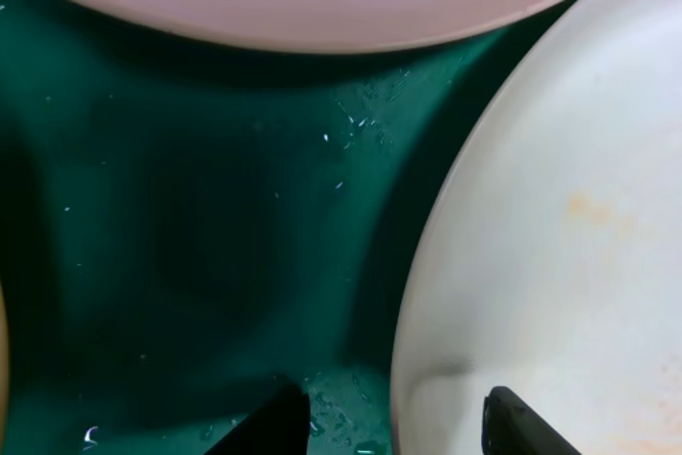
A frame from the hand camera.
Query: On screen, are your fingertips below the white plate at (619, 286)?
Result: yes
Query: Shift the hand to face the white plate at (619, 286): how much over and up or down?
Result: right: 0.056 meters / up: 0.015 meters
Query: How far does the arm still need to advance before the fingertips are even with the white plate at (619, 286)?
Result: 0.025 meters
